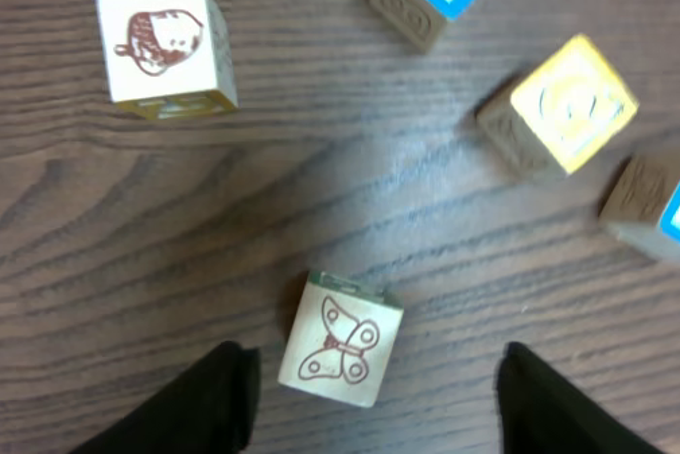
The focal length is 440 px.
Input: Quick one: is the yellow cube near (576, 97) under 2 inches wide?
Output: yes
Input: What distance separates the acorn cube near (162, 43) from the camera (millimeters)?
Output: 120 millimeters
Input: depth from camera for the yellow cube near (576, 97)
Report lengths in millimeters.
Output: 128 millimeters
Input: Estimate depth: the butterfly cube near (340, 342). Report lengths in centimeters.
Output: 12.5 centimeters
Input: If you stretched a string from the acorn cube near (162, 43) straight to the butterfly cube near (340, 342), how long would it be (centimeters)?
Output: 9.7 centimeters
